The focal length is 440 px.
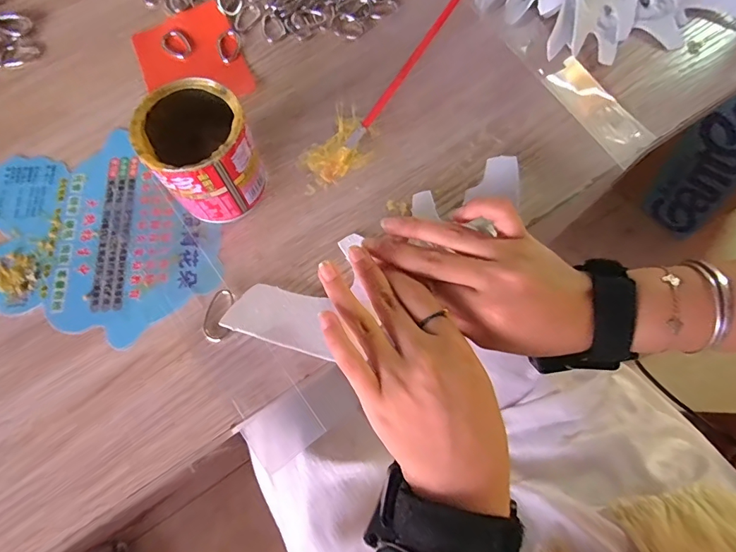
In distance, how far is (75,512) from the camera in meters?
0.245

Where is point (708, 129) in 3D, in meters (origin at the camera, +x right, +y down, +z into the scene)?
(0.606, -0.262, 0.787)

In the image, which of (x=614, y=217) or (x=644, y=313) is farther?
(x=614, y=217)

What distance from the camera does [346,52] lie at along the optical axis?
354 millimetres

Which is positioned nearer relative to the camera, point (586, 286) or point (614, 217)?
point (586, 286)

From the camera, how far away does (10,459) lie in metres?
0.256

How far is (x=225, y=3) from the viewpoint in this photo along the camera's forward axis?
0.357 m

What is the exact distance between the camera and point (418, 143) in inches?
12.87

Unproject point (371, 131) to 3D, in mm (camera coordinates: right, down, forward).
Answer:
(2, -110, 329)

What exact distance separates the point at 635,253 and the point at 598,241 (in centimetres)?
8.3

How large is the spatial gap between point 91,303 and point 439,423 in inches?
9.16

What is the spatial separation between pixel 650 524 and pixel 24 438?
0.434 meters

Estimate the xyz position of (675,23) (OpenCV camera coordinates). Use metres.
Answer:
(0.248, -0.204, 0.353)

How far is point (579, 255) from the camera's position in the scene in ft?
3.428

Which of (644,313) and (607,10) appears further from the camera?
(607,10)

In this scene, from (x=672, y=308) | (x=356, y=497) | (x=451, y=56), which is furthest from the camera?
(x=356, y=497)

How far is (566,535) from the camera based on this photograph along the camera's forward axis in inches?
14.12

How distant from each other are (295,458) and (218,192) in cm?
26.8

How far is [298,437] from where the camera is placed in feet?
1.360

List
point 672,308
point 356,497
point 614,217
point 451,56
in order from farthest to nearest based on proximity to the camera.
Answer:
point 614,217, point 356,497, point 451,56, point 672,308

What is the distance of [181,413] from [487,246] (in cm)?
20.9

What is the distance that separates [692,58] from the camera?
1.145ft

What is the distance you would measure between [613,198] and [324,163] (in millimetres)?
944
